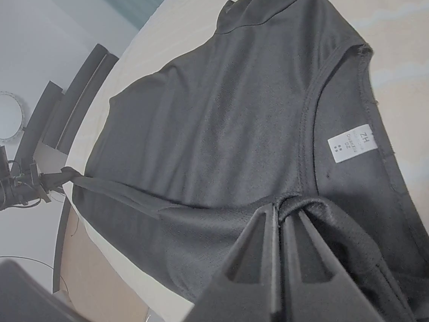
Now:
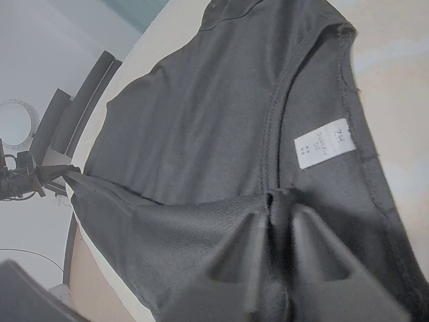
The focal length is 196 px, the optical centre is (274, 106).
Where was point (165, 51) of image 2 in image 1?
[174, 49]
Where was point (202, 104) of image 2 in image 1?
[231, 106]
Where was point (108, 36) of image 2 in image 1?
[101, 29]
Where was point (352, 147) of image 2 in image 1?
[375, 146]
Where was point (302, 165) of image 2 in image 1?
[336, 160]
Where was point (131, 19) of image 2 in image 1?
[125, 12]
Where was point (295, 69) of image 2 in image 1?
[324, 81]
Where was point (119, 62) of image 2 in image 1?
[113, 56]
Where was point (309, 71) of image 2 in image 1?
[335, 84]
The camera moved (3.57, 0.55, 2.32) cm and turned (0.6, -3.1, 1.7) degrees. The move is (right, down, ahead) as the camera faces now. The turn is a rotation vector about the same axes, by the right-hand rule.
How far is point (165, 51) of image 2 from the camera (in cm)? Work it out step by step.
Same point in image 1: (174, 49)
Lens distortion: too large to triangulate
Depth ≈ 39.4 cm
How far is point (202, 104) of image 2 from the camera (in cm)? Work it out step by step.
Same point in image 1: (231, 106)
Lens distortion: small
With the camera's turn undone = (231, 106) rotated by (-0.6, 3.1, -1.7) degrees = (242, 109)
Shift in x = 242 − 202 = 40 px
Pixels from centre = 242 − 274 = -32 px
Depth = (focal length × move right − pixels from centre × move ahead) / shift = (196 × 3.57 − (-32) × 2.32) / 40 = (699.72 − (-74.24)) / 40 = 773.96 / 40 = 19.3 cm
